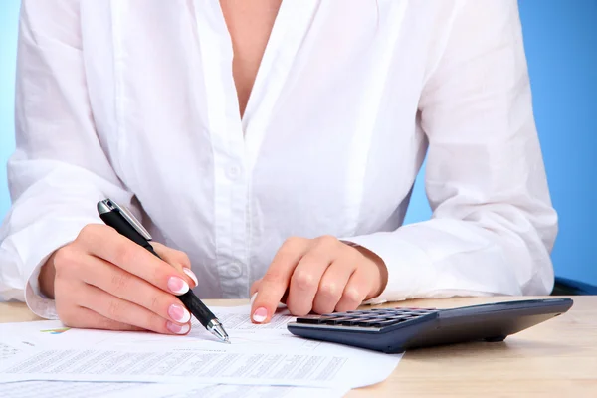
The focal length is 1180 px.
Prompt: What's the range from the camera to the pen?
A. 1.673 metres
B. 0.786 metres
Response: B

Prompt: Let me know the depth of the cuff seen at <40, 257>.
A. 1.353 metres
B. 0.869 metres
Response: B

Prompt: Hey, which is nearer the camera, the pen clip or the calculator?
A. the calculator
B. the pen clip
Response: A

